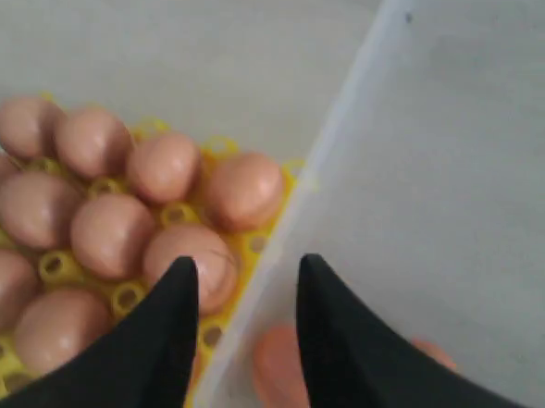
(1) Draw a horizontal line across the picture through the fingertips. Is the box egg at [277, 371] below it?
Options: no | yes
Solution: yes
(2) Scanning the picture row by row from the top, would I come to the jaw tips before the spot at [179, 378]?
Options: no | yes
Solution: yes
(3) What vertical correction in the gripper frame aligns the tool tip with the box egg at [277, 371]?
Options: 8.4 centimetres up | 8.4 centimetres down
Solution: 8.4 centimetres down
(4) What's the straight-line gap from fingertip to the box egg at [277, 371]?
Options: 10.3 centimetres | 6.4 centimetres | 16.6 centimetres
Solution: 10.3 centimetres
